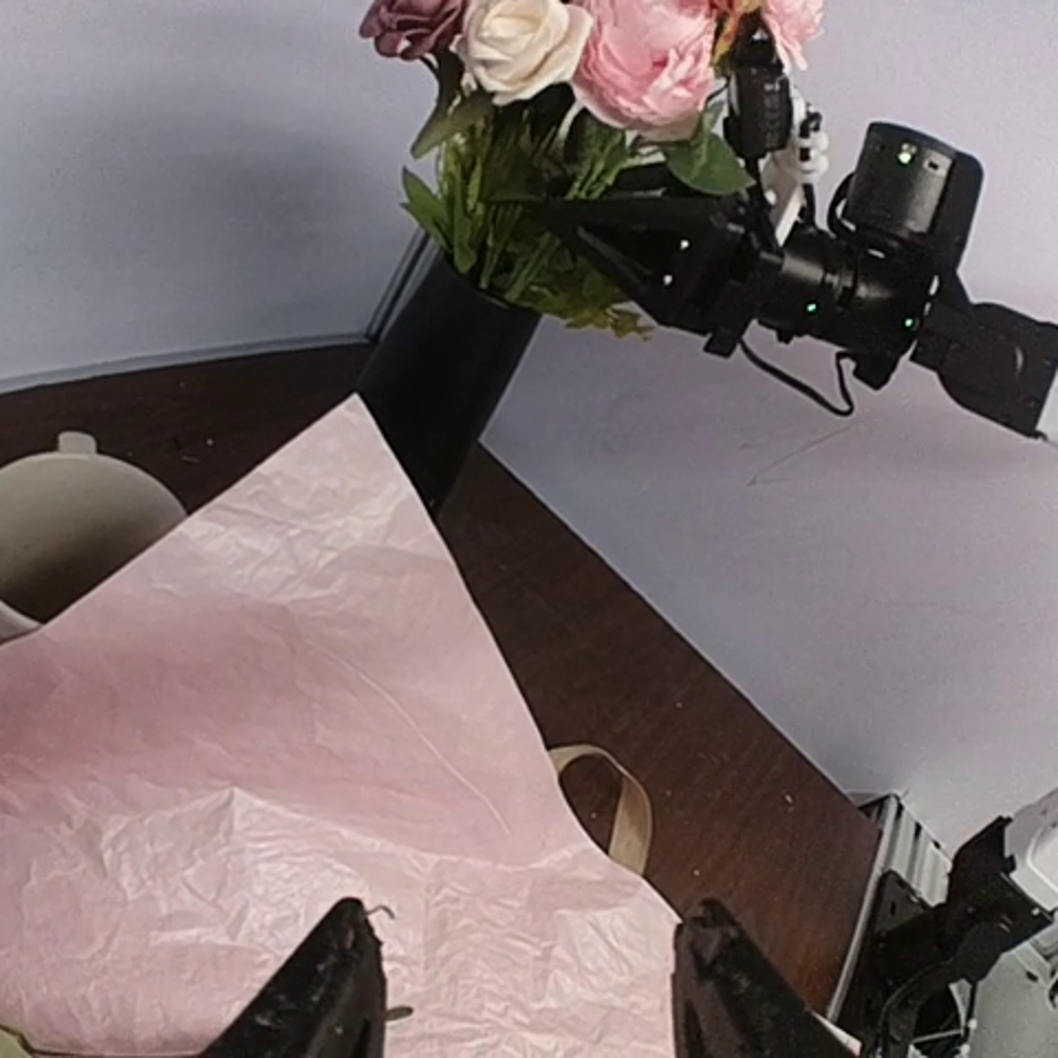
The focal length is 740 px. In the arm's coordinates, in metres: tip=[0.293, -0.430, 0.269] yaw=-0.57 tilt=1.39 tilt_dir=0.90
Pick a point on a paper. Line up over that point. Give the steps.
Paper: at (239, 662)
Going straight down, the gripper lands: below the image
Gap right in the image: about -0.052 m
Gap up in the image: about 0.135 m
Image right, in the arm's axes = (cos(yaw), sin(yaw)) = (cos(-0.57), sin(-0.57)) = (0.842, -0.540)
Image up, in the arm's axes = (-sin(yaw), cos(yaw)) = (0.540, 0.842)
Move = gap right * image right + gap up * image up = -0.052 * (0.842, -0.540) + 0.135 * (0.540, 0.842) = (0.029, 0.142) m
Target = tip + move = (0.293, -0.430) + (0.029, 0.142) = (0.322, -0.288) m
Length of the move = sqrt(0.029^2 + 0.142^2) = 0.145 m
Lined up before moving (within 0.02 m)? 0.145 >= 0.02, so no
